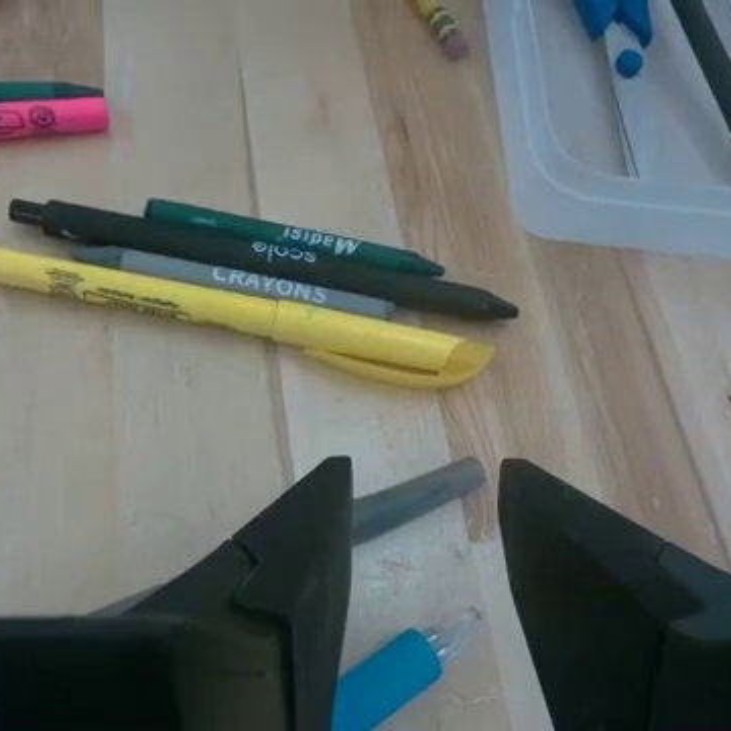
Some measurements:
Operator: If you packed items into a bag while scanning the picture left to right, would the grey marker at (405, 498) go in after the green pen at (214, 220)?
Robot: yes
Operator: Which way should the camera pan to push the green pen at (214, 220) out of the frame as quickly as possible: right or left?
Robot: right
